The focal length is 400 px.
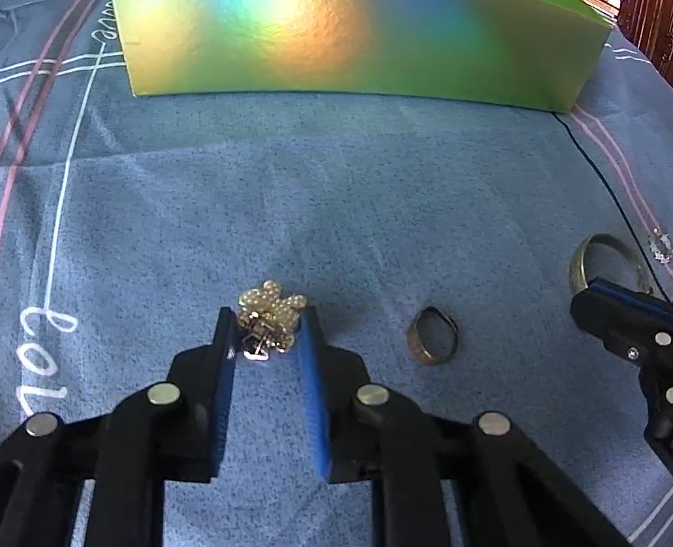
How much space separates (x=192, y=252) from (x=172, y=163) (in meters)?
0.05

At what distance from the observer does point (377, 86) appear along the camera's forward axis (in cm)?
19.3

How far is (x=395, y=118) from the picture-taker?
0.630 feet

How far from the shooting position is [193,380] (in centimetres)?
8.5

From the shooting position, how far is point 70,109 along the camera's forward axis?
6.50 inches

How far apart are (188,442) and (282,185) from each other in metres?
0.12

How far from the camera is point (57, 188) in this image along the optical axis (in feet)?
0.47

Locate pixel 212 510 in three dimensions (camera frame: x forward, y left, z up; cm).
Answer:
(10.2, 3.3, -7.3)

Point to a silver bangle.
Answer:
[611,241]

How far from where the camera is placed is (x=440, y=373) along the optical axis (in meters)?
0.14

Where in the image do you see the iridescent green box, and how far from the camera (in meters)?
[330, 31], 0.158 meters

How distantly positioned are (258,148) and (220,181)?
0.081 feet

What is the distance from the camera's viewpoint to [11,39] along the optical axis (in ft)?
0.63

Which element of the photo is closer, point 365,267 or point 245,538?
point 245,538

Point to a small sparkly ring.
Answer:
[662, 247]

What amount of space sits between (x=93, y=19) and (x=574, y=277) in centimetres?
34.4

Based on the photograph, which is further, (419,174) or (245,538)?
(419,174)

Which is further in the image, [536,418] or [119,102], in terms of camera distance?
[119,102]

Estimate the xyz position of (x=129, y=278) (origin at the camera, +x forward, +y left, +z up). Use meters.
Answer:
(0.131, 0.074, -0.003)

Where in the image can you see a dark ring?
(433,335)

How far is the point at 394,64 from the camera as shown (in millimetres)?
181
